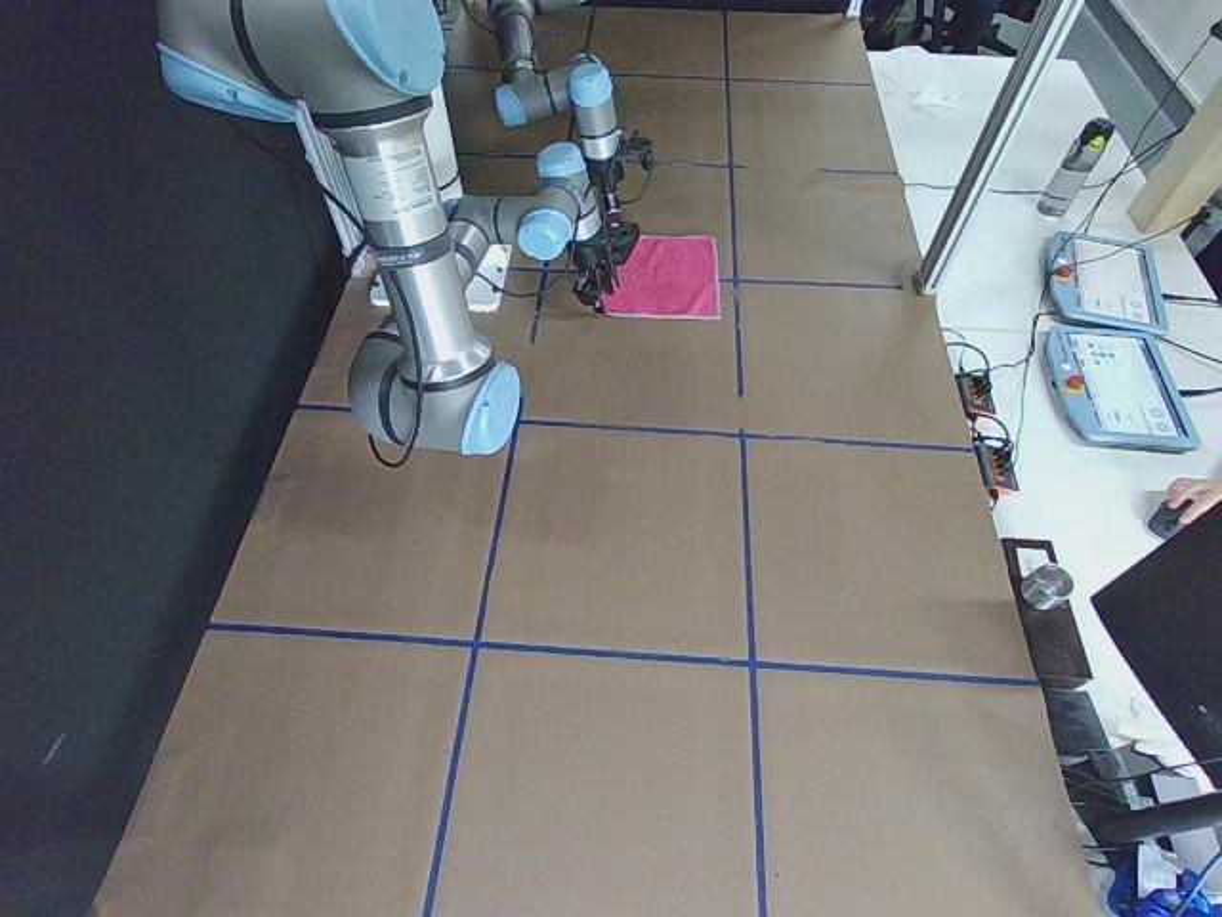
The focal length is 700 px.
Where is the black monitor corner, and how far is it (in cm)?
(1165, 612), 88.0 cm
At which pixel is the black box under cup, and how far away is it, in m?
(1056, 650), 1.052 m
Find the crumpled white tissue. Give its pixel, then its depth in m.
(934, 96), 2.038 m
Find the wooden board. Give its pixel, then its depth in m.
(1186, 172), 1.595 m
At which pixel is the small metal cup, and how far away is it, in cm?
(1045, 587), 108.1 cm
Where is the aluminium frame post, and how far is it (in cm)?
(1054, 29), 101.5 cm
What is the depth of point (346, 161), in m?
0.683
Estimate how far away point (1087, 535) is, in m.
1.240
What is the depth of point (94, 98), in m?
0.825
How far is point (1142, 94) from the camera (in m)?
3.465
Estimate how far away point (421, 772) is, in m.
0.921
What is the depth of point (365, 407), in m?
0.888
